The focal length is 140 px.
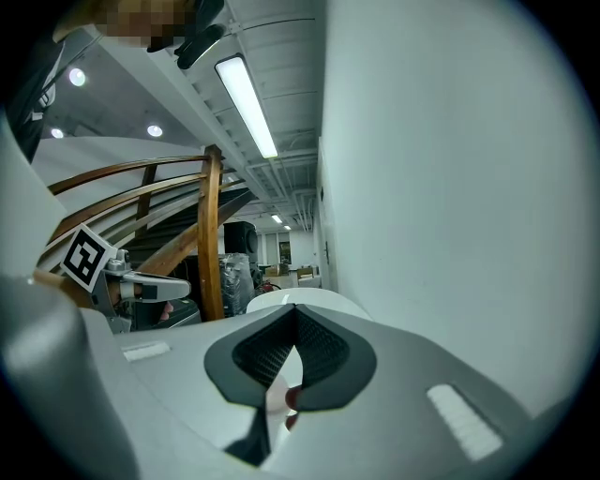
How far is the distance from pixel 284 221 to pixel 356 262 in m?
3.186

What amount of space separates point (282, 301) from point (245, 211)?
3.049m

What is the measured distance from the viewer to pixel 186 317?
814 millimetres

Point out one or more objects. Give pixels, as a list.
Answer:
- container [289,398]
- white wall [450,188]

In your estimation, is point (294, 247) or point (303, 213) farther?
point (294, 247)

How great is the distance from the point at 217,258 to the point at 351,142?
1444mm

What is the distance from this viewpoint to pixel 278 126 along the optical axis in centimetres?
144.7

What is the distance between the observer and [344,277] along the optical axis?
0.941 metres

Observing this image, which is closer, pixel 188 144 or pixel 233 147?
pixel 233 147

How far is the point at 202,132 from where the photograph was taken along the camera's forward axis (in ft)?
3.697

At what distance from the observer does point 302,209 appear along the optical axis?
3.589 meters

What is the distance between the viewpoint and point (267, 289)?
8.112ft

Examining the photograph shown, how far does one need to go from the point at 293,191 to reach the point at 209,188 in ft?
5.521

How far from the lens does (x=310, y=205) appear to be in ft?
11.301

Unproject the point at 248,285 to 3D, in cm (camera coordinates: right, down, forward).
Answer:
(-67.4, 68.6, 194.1)

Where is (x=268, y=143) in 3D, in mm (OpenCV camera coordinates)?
(-292, -999, 1357)

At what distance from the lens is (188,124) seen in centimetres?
96.9

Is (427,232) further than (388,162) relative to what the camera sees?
No
